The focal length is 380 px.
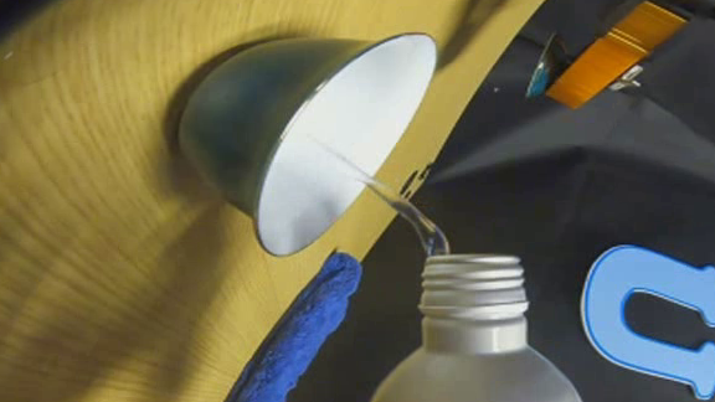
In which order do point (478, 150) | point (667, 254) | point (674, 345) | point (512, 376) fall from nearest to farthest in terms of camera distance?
1. point (512, 376)
2. point (674, 345)
3. point (667, 254)
4. point (478, 150)

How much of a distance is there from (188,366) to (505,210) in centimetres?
56.5

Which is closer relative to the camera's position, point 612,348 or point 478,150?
point 612,348

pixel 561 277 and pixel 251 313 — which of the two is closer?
pixel 251 313

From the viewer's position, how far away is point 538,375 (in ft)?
0.261

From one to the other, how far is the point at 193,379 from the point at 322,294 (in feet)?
0.527

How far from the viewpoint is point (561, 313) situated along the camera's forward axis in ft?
1.499

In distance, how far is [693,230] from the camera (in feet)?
1.584

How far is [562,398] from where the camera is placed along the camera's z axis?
74mm

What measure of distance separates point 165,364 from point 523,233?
56.1 centimetres

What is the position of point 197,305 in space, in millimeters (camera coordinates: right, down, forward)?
(-85, 51, 170)

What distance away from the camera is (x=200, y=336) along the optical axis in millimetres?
180

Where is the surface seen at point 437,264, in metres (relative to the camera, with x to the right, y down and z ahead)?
(0.022, 0.020, 0.100)

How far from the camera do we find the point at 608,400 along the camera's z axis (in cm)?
34.5

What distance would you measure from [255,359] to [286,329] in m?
0.040

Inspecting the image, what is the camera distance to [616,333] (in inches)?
16.24

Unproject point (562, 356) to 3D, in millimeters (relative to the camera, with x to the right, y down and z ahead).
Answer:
(273, 233, 408)

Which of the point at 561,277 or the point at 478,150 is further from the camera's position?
the point at 478,150

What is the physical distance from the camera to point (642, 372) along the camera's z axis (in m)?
0.361

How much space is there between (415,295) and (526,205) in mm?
272

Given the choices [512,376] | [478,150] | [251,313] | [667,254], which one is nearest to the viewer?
[512,376]

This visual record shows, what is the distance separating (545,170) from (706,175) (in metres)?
0.340

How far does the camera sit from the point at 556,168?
62.1 cm
